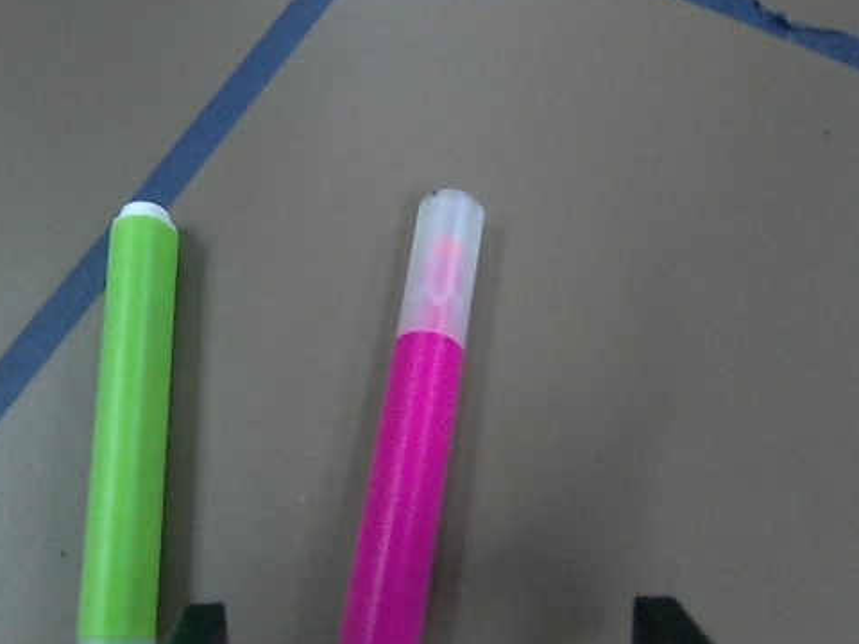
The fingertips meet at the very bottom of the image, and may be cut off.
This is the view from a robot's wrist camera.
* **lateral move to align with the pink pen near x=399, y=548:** 0.5 cm left
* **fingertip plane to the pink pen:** 0.8 cm
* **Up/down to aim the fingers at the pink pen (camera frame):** Up
